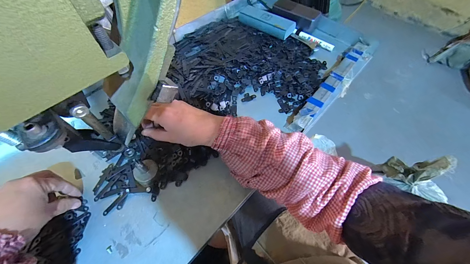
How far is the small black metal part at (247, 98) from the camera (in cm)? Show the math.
Opposite edges: (241, 99), (256, 97)
Real size ≈ 3.4 cm
Apparent size = √((256 − 241)² + (99 − 97)²) = 15 px
Focal length ≈ 200 px
Depth = focal length × real size / apparent size = 200 × 3.4 / 15 = 45.3 cm
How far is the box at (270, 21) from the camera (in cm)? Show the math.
Opposite edges: (239, 11), (293, 32)
Real size ≈ 16.2 cm
Apparent size = √((293 − 239)² + (32 − 11)²) = 58 px
Depth = focal length × real size / apparent size = 200 × 16.2 / 58 = 55.9 cm
